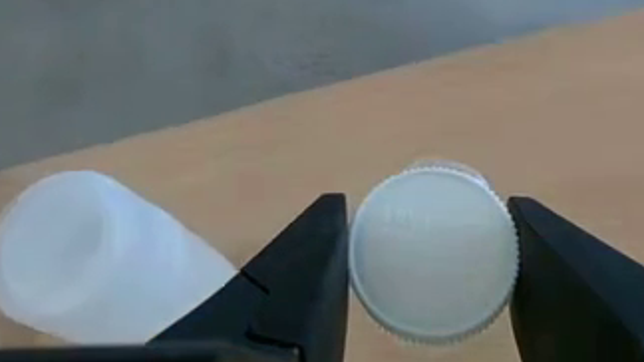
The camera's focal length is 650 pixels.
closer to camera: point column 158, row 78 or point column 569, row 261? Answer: point column 569, row 261
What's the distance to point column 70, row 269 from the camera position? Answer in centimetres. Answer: 13
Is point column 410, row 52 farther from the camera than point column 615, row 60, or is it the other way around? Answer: point column 410, row 52
